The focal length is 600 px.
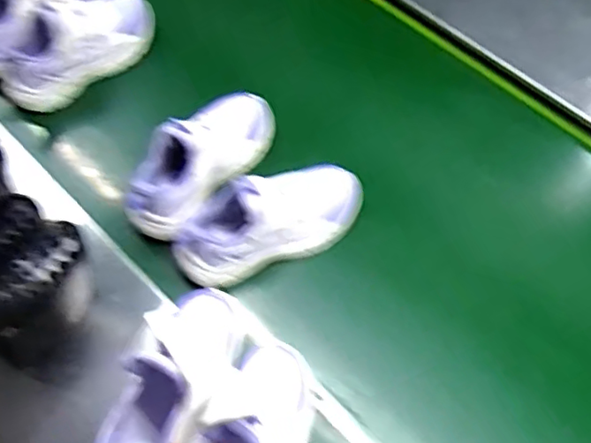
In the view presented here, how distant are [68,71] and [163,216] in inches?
10.86

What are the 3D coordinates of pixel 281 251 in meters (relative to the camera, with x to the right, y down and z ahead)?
(-0.018, 0.036, 0.718)

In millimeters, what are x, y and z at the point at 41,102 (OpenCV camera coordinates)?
(-353, -164, 812)

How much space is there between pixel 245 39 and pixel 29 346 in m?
0.84

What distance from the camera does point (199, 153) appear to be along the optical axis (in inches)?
27.33

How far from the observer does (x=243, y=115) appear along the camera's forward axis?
30.65 inches

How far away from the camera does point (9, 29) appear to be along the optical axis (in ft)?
2.58

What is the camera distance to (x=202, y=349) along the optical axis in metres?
0.63

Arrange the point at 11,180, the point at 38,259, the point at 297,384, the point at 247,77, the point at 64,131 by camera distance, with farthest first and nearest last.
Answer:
the point at 247,77 > the point at 64,131 > the point at 11,180 > the point at 297,384 > the point at 38,259

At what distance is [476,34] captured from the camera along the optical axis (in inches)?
41.02

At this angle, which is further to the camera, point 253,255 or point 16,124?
point 16,124

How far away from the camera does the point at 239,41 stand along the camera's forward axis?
4.220 ft

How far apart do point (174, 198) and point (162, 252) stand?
8.7cm

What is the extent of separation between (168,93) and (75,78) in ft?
1.39

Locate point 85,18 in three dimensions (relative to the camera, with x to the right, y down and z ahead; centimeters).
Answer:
(-28.8, -27.6, 80.2)

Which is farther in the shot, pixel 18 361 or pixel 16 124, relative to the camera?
pixel 16 124

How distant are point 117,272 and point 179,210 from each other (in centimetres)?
10.5

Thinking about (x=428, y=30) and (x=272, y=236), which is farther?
(x=428, y=30)

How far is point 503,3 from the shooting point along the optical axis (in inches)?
39.54

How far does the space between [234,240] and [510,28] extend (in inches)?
25.68

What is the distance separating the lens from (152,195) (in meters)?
0.68

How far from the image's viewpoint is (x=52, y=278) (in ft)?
1.79

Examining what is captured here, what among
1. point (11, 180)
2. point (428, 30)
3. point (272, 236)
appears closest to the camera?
point (272, 236)
